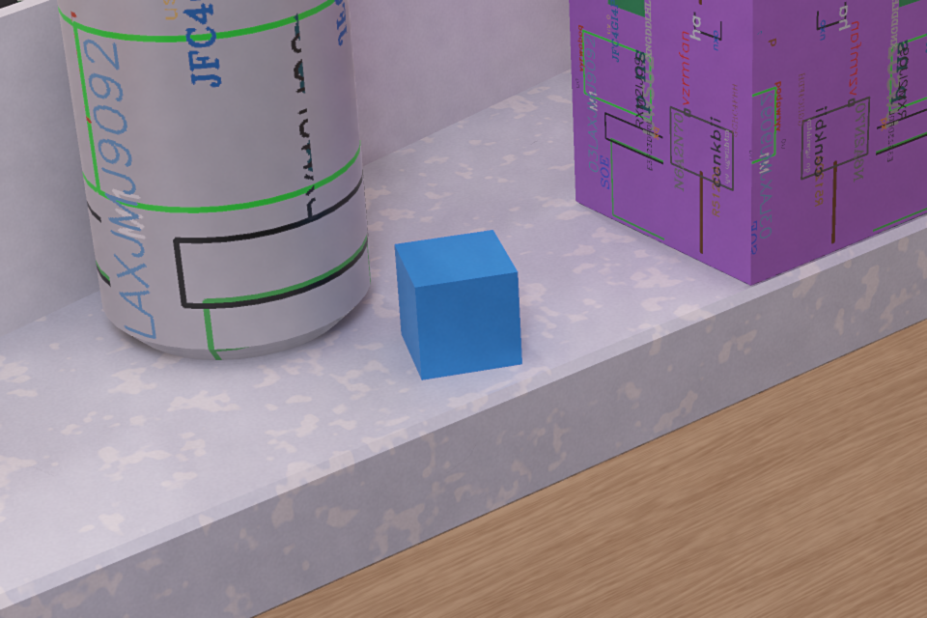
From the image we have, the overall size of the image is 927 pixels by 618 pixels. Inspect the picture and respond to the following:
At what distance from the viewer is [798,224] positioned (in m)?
0.505

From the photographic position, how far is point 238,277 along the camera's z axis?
46.9 centimetres

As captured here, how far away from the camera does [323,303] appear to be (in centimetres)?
48.1

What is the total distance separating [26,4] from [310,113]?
0.075m

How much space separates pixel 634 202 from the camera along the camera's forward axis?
529mm

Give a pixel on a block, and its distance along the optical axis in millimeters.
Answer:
(459, 304), 465 millimeters

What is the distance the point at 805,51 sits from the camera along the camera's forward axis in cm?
48.6

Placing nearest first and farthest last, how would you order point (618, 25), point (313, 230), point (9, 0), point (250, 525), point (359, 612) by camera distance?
point (250, 525) < point (313, 230) < point (618, 25) < point (9, 0) < point (359, 612)

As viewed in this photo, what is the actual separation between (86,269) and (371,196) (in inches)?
3.31

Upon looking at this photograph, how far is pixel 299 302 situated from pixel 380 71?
0.117m

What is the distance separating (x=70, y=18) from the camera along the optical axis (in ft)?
1.495

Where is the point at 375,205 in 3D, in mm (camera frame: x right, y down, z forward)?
(-23, -27, 557)

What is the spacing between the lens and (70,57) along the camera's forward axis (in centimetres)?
46.3

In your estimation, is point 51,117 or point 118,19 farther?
point 51,117

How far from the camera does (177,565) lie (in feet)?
1.398

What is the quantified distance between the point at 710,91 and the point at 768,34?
0.022m

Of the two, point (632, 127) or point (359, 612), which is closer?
point (632, 127)

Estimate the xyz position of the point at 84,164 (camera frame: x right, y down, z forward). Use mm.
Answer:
(-85, -32, 477)
